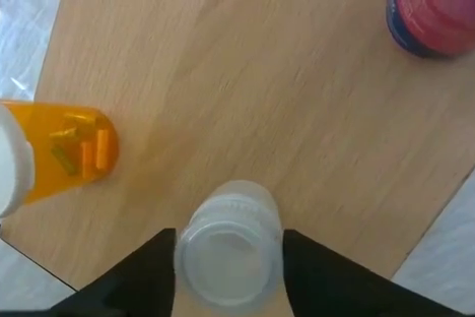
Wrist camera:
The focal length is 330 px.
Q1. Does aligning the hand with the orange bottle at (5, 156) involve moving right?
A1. No

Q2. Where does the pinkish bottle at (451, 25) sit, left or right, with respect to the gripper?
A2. Right

